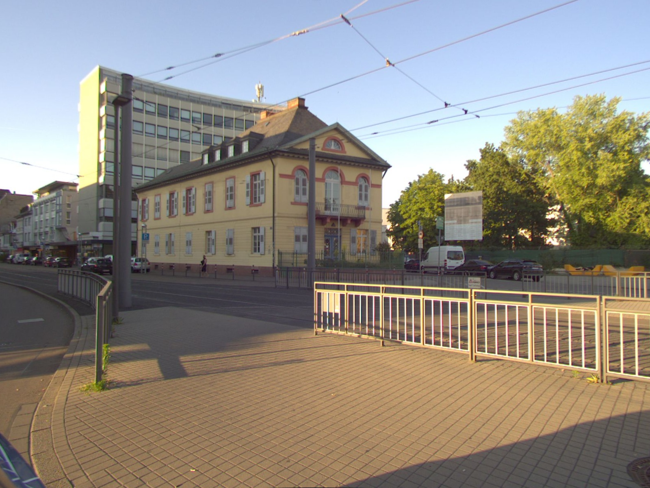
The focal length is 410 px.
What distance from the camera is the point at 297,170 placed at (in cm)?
3009

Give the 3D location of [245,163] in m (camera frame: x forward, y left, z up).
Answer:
(31.71, 6.24, 6.12)

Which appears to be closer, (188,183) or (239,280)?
(239,280)

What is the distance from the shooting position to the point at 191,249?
38.0 metres

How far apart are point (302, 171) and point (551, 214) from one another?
45.0m

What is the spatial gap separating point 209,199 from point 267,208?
8.23 metres

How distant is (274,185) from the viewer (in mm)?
29450

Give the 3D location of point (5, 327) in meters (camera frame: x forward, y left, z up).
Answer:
(8.79, 7.02, -1.79)

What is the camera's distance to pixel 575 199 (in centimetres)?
5088

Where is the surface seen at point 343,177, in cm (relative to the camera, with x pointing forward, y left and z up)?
(3203, -148, 507)

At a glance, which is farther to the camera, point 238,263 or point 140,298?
point 238,263

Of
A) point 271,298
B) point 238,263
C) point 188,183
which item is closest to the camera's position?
point 271,298

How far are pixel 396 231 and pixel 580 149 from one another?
3714 cm

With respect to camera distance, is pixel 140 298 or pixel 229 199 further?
pixel 229 199

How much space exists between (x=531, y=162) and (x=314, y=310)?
49125 mm

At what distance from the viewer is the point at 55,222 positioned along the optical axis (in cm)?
7465

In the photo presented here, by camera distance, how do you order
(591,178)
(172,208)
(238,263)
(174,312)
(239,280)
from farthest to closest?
1. (591,178)
2. (172,208)
3. (238,263)
4. (239,280)
5. (174,312)

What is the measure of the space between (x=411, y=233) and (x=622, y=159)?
115 ft

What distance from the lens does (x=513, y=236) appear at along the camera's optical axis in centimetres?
5441

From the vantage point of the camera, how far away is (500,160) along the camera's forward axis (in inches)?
2217

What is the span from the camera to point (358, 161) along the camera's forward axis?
32238 mm

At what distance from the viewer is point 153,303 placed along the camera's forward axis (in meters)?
12.5

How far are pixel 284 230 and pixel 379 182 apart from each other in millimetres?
9492
